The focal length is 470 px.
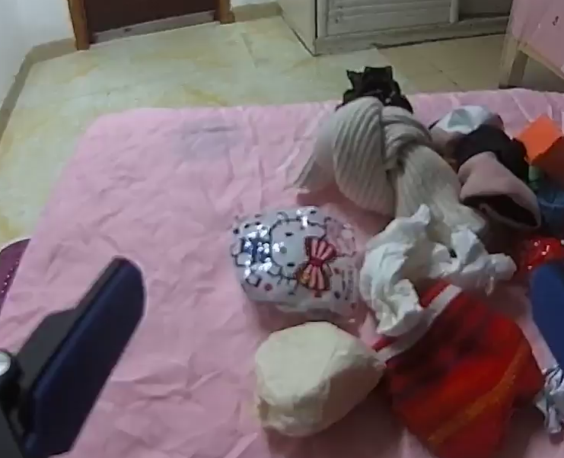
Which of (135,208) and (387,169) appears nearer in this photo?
(387,169)

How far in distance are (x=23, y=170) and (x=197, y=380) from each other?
5.463 feet

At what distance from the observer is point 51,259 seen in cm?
27.4

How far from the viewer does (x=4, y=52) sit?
6.084 feet

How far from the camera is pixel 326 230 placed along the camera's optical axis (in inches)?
9.80

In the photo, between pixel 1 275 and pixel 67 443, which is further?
pixel 1 275

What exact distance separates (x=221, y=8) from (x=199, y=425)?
2.531m

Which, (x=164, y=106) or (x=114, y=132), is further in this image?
(x=164, y=106)

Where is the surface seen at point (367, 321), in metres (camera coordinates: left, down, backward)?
(-0.043, 0.049, -0.238)

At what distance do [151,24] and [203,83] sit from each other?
0.758 metres

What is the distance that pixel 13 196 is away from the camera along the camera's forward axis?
1472mm

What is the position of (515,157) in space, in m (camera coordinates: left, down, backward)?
(-0.130, -0.037, -0.237)

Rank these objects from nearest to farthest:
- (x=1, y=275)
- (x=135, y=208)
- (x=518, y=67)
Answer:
(x=135, y=208) → (x=1, y=275) → (x=518, y=67)

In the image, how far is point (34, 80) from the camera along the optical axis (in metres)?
2.074

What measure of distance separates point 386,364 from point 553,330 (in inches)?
4.55

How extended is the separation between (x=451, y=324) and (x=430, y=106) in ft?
0.743

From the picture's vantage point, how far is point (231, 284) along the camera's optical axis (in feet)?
0.850

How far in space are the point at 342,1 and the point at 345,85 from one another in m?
0.419

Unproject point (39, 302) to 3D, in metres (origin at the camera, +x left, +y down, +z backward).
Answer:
(0.144, 0.049, -0.251)

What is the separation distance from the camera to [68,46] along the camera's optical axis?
2280 mm

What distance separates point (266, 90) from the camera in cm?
187.4

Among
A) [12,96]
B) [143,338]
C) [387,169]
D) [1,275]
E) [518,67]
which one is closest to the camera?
[143,338]

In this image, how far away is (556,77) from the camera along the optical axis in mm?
1644
